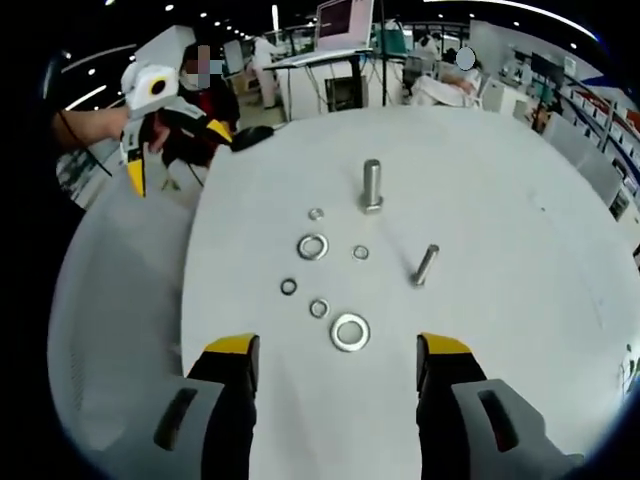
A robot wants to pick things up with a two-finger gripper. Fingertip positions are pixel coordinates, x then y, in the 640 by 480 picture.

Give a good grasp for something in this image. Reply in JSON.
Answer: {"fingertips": [[354, 185], [388, 187]]}

